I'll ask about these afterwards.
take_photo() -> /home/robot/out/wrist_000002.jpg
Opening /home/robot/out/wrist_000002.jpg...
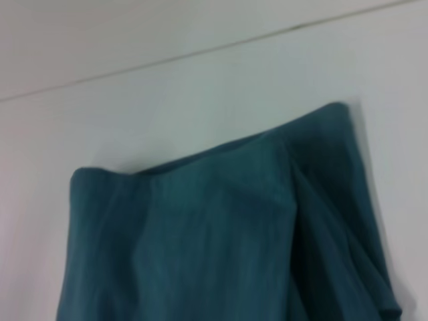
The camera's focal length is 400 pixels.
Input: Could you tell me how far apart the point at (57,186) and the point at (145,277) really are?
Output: 21.7cm
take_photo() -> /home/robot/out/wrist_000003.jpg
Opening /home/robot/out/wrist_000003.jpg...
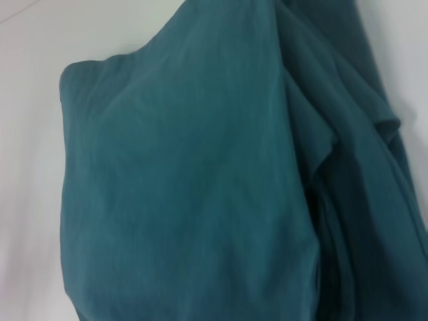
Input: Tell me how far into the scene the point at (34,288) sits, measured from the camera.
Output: 40.4cm
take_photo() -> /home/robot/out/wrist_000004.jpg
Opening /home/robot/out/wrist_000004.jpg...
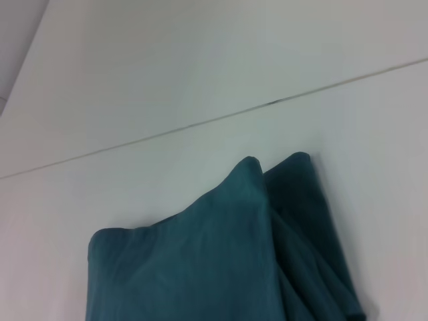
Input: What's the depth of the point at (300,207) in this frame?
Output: 33.7cm
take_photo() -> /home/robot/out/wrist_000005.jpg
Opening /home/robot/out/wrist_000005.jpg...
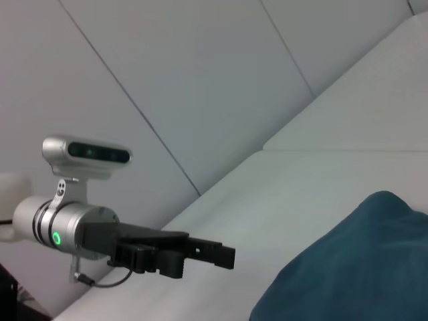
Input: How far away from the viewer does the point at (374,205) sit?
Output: 48.7cm
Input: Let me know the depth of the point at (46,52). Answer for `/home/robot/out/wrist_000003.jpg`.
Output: 47.4cm
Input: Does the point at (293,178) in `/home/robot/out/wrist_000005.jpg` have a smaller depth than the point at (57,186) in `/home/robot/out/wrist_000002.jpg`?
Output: no
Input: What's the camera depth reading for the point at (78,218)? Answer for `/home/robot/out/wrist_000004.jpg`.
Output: 54.0cm
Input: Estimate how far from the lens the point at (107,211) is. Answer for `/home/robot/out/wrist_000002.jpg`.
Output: 32.1cm
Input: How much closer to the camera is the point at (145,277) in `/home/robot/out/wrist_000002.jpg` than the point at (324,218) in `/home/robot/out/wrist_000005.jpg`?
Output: 24.8cm
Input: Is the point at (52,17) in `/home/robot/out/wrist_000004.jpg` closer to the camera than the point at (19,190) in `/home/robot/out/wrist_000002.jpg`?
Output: no
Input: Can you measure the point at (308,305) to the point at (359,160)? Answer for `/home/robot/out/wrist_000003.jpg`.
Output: 8.5cm
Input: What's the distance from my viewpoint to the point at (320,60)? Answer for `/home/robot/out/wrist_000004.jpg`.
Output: 40.7cm
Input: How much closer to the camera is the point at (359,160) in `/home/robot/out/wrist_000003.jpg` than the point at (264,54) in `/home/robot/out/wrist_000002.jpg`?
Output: 13.9cm
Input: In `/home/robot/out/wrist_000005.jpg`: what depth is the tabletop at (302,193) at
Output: 62.9cm
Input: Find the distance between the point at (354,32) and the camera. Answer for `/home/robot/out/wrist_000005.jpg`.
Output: 104.8cm
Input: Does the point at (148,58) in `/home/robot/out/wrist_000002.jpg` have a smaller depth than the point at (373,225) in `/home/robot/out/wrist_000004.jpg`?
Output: no
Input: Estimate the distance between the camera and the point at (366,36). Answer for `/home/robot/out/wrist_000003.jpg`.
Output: 23.9cm
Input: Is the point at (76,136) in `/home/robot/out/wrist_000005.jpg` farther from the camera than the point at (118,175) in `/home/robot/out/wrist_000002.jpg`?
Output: yes
